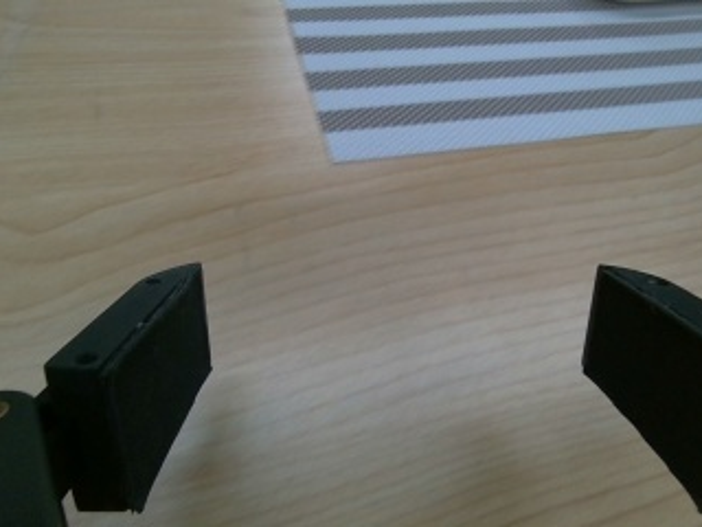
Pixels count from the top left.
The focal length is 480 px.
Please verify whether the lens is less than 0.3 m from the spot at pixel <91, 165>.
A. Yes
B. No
A. Yes
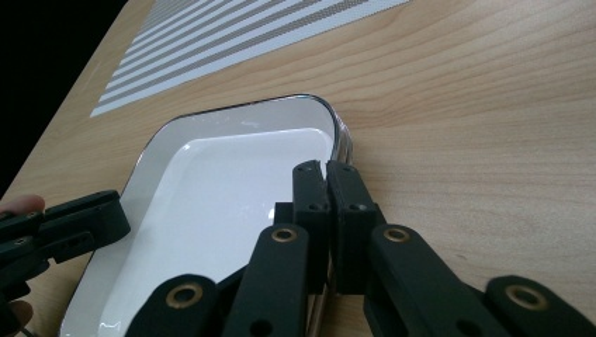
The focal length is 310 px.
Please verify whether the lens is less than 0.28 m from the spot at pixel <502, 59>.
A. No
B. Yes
B. Yes
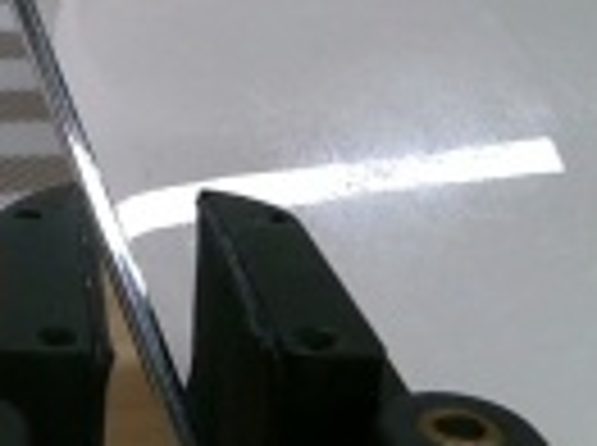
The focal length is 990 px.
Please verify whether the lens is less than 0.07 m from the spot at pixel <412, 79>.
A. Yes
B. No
B. No
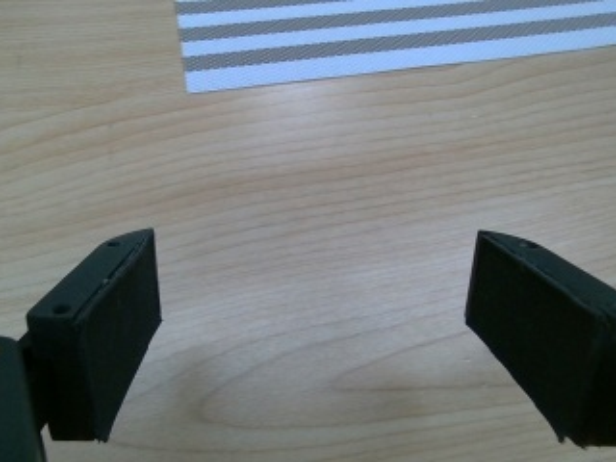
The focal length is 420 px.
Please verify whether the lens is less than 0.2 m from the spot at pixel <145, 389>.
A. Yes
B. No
A. Yes
